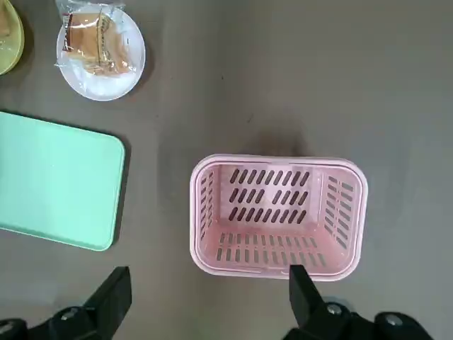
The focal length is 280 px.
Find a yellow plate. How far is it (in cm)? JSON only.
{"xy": [15, 39], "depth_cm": 55.1}
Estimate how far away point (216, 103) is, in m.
0.559
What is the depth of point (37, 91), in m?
0.583
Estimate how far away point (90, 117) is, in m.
0.583
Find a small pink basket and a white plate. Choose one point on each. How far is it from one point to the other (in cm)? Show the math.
Small pink basket: at (267, 214), depth ≈ 58.9 cm
White plate: at (96, 88), depth ≈ 56.8 cm
Offset in the image plane ≈ 44.7 cm
Depth offset = 58.9 - 56.8 = 2.1 cm
Distance = sqrt(offset in the image plane^2 + depth offset^2) = sqrt(44.7^2 + 2.1^2) = 44.7 cm
